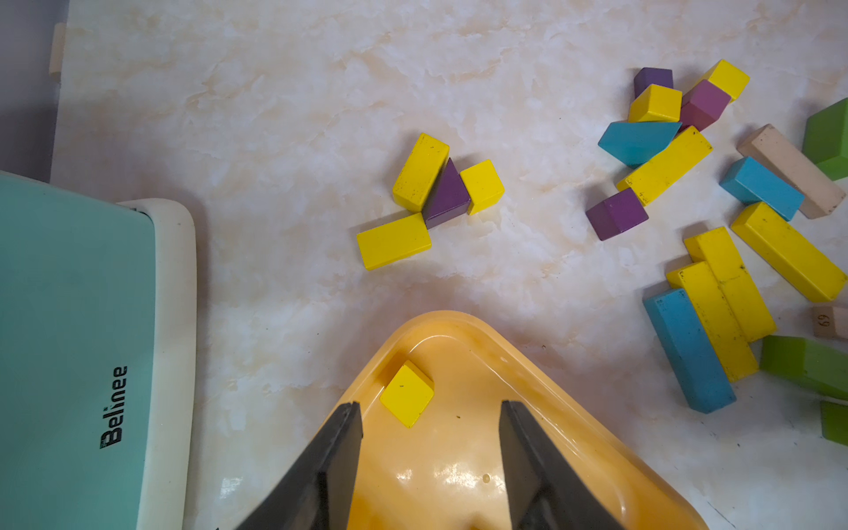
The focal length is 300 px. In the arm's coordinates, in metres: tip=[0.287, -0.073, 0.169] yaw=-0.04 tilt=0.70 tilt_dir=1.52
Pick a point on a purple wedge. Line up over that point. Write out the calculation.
Purple wedge: at (445, 194)
Where the gripper would land: (426, 363)
Gap right in the image ≈ 0.017 m
Gap up in the image ≈ 0.129 m
Image right, in the arm's axes = (cos(yaw), sin(yaw)) = (cos(-0.04), sin(-0.04)) = (0.999, -0.040)
Image up, in the arm's axes = (-sin(yaw), cos(yaw)) = (0.040, 0.999)
Move = gap right × image right + gap up × image up = 0.017 × (0.999, -0.040) + 0.129 × (0.040, 0.999) = (0.022, 0.128) m
Target = tip + move = (0.287, -0.073) + (0.022, 0.128) = (0.309, 0.055) m
Distance to move = √(0.022² + 0.128²) = 0.130 m
Lined up before the move (within 0.02 m)? 0.130 ≥ 0.02, so no
